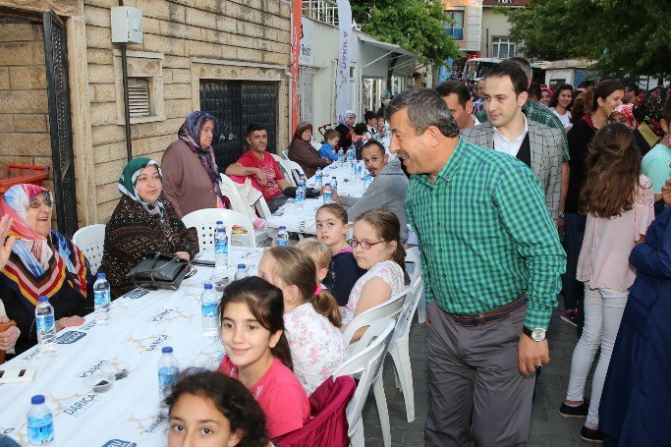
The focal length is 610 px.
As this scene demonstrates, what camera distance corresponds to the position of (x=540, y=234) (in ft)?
7.83

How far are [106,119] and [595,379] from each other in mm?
5360

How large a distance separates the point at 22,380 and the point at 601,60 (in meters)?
18.5

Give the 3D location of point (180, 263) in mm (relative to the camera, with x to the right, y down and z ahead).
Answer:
(-1024, 267, 4021)

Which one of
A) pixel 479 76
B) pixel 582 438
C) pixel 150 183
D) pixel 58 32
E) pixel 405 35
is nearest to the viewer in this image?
pixel 582 438

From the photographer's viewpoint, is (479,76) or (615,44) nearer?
(615,44)

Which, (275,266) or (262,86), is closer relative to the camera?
(275,266)

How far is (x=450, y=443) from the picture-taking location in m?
2.76

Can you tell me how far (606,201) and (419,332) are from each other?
232 centimetres

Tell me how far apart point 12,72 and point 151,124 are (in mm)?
1778

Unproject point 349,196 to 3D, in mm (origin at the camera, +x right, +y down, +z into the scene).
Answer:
(151, -292, 6874)

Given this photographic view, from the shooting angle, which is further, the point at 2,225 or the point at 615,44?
the point at 615,44

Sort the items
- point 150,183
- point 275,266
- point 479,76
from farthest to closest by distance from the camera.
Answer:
point 479,76, point 150,183, point 275,266

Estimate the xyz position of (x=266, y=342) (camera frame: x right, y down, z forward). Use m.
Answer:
(-0.27, 0.46, 2.36)

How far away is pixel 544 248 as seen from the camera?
2.39 metres

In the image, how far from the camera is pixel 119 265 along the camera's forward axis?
168 inches

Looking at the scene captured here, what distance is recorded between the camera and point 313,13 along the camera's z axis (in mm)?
16968

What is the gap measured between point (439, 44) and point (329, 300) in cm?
2484

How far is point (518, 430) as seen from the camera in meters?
2.71

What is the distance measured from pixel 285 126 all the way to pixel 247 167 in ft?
18.4

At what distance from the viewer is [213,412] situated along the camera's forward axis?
1731mm

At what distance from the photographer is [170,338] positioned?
10.0ft

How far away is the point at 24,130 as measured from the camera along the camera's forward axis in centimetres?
603
